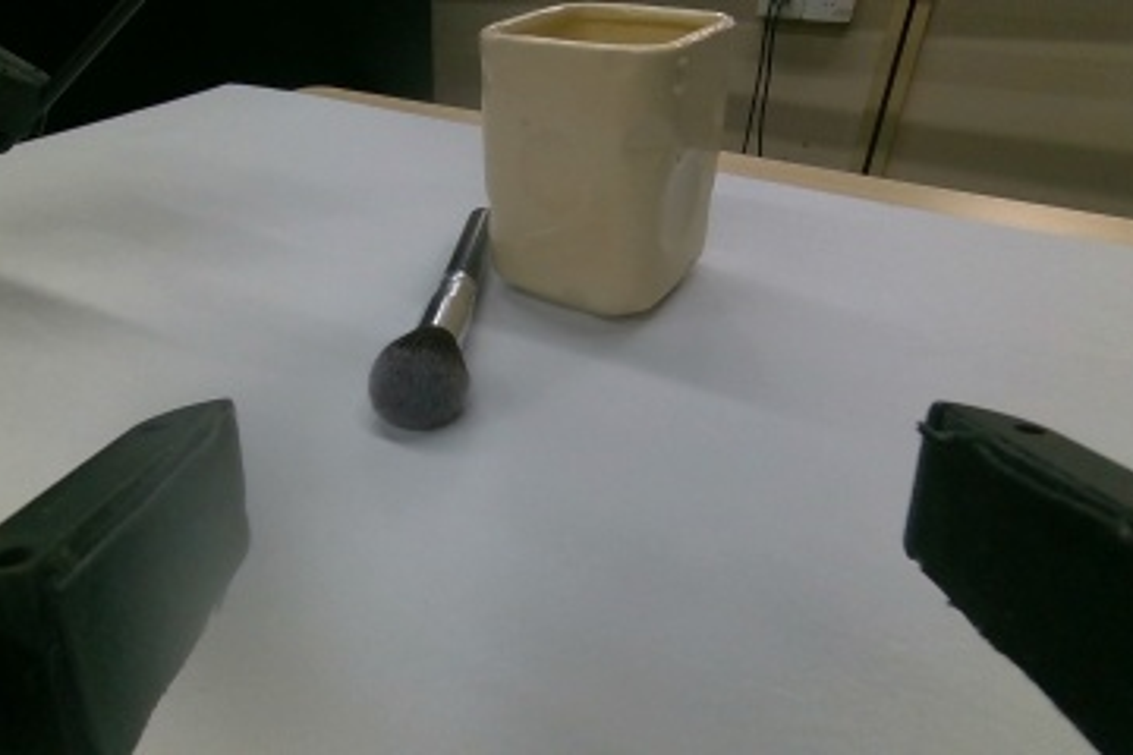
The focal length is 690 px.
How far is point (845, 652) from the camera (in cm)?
16.7
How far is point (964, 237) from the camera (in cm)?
34.8
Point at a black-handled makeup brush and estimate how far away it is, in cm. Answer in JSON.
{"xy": [417, 375], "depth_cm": 23.1}
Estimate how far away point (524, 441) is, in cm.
23.3
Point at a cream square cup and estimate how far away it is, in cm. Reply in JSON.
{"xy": [602, 73], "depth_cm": 23.1}
